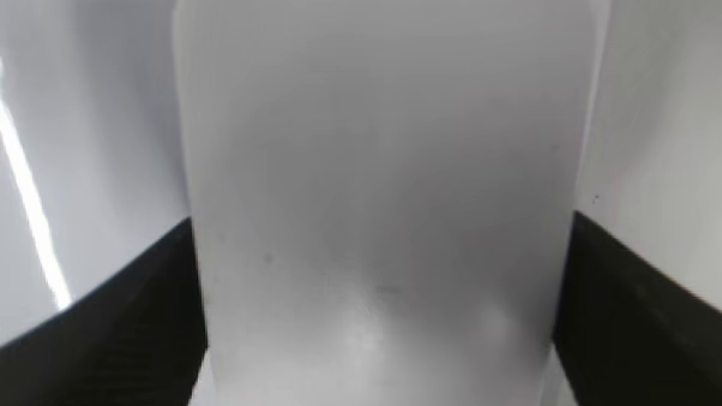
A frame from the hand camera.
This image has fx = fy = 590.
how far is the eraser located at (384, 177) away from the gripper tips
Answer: ~32 mm
